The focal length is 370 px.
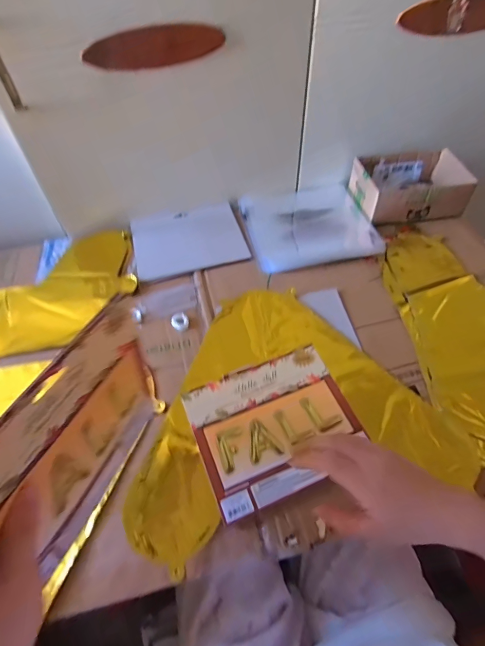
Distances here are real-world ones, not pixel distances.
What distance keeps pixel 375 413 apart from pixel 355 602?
256 mm

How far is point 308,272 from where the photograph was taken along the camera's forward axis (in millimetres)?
633

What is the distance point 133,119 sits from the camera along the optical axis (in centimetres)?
62.8

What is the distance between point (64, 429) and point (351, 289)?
1.567ft

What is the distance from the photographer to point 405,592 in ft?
1.601

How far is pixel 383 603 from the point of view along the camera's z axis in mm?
481

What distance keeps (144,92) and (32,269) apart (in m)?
0.362

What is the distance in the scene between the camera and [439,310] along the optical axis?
0.565 m

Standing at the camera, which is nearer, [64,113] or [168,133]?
[64,113]

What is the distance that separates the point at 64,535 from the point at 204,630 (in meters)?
0.279

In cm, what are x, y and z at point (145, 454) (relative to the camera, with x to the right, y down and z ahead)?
(-12.0, 16.2, 45.6)

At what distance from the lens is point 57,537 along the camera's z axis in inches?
11.43

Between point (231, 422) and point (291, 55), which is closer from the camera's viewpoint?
point (231, 422)

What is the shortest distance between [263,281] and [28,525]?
459 millimetres

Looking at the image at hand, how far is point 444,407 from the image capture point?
0.479 meters

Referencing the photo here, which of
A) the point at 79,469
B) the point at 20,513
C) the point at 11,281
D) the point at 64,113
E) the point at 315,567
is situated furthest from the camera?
the point at 11,281

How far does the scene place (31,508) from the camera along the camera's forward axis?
0.250 metres

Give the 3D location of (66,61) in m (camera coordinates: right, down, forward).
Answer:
(-0.273, -0.404, 0.571)

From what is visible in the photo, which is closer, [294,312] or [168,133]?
[294,312]

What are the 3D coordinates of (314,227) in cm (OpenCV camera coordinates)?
(13.3, -17.6, 68.0)

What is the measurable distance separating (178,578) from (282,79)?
0.704 metres

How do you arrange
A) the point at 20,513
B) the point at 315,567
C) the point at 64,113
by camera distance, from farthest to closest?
the point at 64,113
the point at 315,567
the point at 20,513

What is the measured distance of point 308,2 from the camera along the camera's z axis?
0.527 meters
